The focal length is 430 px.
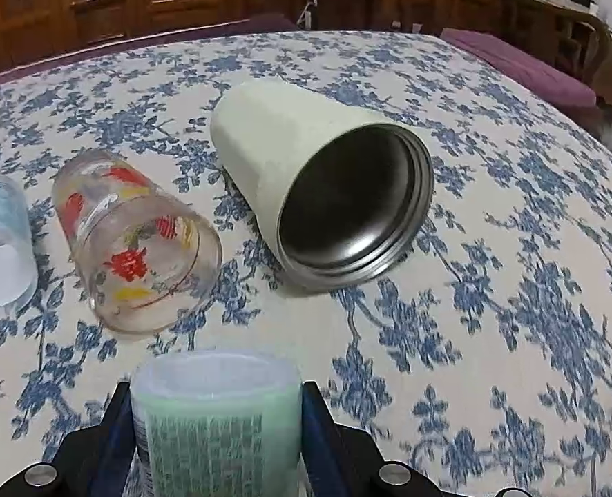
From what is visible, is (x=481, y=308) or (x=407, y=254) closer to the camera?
(x=481, y=308)

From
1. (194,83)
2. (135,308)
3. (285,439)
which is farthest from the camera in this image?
(194,83)

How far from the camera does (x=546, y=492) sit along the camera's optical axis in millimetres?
146

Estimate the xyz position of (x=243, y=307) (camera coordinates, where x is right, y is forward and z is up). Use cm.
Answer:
(-3.1, 21.0, -3.0)

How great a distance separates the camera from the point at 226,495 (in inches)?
3.63

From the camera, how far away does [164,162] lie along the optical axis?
30.6 cm

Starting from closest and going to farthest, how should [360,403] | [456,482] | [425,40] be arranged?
[456,482], [360,403], [425,40]

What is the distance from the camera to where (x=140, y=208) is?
17.0 centimetres

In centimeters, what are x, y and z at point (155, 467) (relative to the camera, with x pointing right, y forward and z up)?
(-3.4, 8.7, -5.3)

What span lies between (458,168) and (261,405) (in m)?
0.296

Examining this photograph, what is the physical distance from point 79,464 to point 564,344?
0.241m

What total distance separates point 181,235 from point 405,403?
0.459 ft

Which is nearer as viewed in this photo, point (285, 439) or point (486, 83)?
point (285, 439)

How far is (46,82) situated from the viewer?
1.542 ft

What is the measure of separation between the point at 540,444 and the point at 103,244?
0.716ft

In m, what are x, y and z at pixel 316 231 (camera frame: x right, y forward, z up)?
(0.006, 0.229, 0.009)

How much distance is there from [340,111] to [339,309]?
0.317 feet

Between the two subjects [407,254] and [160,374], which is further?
[407,254]

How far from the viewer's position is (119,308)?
199mm

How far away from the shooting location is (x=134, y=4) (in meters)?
1.009

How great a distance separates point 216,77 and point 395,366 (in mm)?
388

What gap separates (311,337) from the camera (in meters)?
0.199

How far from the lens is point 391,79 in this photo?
0.478m
